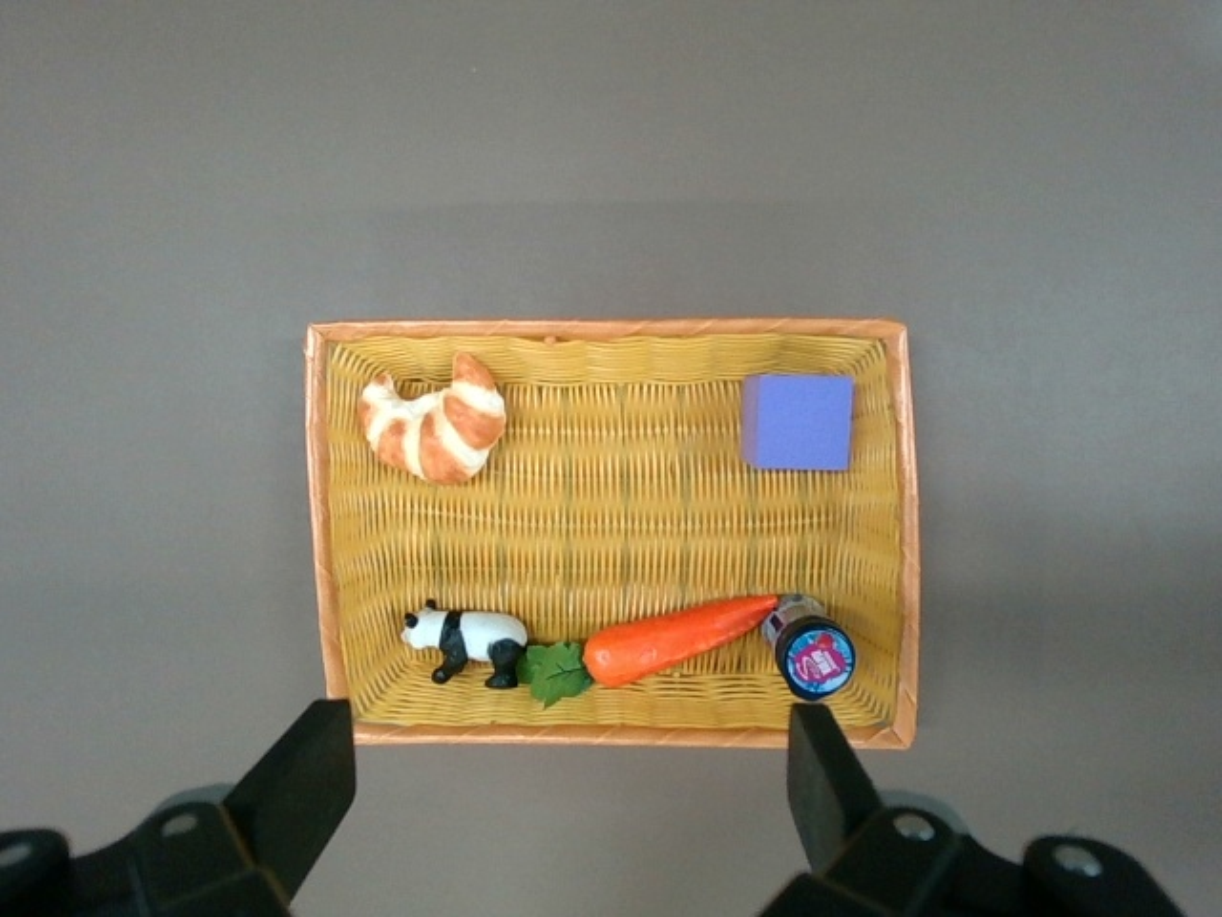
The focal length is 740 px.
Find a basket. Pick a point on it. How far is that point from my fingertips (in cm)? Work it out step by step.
Where the fingertips would meet: pixel (570, 746), depth: about 16.4 cm
Basket: pixel (617, 507), depth: about 54.0 cm
Ahead = object depth - fingertip depth = 54.0 - 16.4 = 37.6 cm
Right of the fingertips: about 1.1 cm
Down from the fingertips: about -3.3 cm
Total distance = sqrt(ahead^2 + right^2 + down^2) = sqrt(37.6^2 + 1.1^2 + (-3.3)^2) = 37.8 cm
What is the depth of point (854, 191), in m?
0.53
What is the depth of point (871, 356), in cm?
48.9
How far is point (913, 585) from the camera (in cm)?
47.4
